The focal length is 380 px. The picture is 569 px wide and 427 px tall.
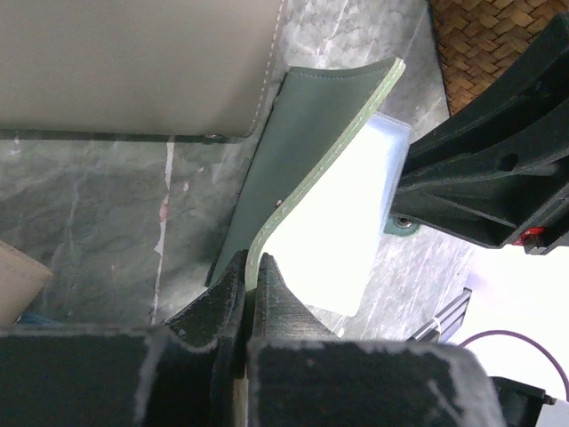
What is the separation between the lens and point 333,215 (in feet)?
0.580

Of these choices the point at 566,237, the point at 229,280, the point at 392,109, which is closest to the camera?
the point at 229,280

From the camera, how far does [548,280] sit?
61.7 centimetres

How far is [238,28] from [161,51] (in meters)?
0.027

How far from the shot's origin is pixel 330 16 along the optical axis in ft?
0.605

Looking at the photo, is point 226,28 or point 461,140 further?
point 461,140

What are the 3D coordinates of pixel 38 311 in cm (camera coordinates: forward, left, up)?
(11.7, 7.7, -3.1)

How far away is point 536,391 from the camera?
38.7 cm

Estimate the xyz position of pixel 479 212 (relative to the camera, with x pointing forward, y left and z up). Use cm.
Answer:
(19.7, -9.9, 0.1)

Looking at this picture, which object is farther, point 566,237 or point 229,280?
point 566,237

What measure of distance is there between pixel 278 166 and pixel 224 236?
45mm

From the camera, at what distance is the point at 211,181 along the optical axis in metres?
0.156

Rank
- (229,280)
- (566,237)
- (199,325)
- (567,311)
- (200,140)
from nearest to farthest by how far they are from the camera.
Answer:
(199,325) < (229,280) < (200,140) < (566,237) < (567,311)

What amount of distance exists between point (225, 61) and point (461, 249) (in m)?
0.515

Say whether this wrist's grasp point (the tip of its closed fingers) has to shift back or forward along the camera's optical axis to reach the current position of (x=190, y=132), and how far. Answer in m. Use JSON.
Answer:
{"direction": "back", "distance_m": 0.022}

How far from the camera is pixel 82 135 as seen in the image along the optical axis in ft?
0.368

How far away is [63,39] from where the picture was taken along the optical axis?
0.086m

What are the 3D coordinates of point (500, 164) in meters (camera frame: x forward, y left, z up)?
(0.170, -0.094, 0.022)

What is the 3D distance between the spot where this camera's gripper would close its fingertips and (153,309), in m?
0.047

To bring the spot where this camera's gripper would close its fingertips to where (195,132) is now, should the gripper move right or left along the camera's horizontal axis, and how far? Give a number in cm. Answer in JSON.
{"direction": "left", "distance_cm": 1.9}

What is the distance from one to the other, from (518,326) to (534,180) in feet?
1.911

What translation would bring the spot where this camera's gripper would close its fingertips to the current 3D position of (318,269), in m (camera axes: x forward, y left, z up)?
(0.030, -0.026, -0.008)

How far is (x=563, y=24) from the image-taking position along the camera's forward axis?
0.157m

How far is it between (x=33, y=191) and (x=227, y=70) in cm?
6.8

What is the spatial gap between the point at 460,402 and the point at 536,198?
0.183 metres

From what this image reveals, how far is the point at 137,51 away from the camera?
0.326 ft

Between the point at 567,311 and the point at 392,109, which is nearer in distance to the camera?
the point at 392,109
